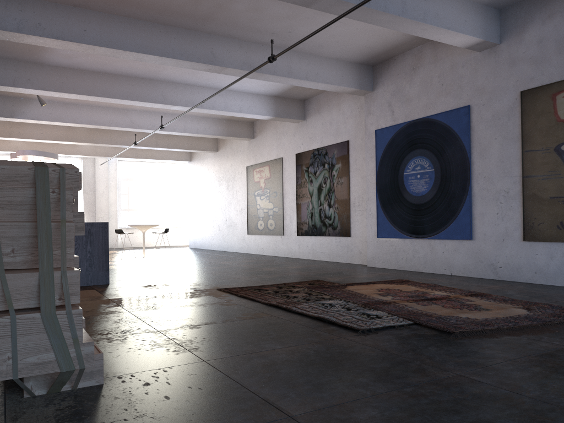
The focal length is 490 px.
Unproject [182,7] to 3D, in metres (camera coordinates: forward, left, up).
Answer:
(6.89, 1.70, 3.03)

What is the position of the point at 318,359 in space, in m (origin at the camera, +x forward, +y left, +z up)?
(3.14, -0.10, -0.89)

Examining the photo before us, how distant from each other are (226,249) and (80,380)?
552 inches

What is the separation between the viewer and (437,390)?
253cm

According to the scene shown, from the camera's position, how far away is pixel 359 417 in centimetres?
219

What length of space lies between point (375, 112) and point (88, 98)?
18.8 feet

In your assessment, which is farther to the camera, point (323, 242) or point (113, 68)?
point (323, 242)

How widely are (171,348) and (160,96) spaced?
7958 mm

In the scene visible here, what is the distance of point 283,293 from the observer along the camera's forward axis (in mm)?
6087

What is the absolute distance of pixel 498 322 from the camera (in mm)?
4069

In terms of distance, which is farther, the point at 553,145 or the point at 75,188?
the point at 553,145

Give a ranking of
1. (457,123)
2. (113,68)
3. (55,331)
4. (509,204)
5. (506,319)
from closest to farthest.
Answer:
(55,331) → (506,319) → (509,204) → (457,123) → (113,68)

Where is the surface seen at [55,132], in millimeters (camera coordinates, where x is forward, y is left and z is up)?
(14465, 7340, 2660)

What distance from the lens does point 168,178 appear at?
22.1m

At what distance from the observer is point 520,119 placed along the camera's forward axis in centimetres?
691

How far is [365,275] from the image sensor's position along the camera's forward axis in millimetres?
8127

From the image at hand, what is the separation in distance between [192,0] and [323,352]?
5438mm

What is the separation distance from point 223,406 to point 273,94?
32.9 ft

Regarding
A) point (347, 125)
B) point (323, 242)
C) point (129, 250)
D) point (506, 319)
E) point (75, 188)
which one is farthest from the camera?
point (129, 250)

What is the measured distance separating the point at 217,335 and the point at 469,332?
1988 millimetres

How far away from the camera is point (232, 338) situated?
3.77 metres

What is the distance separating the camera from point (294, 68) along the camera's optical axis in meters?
8.69
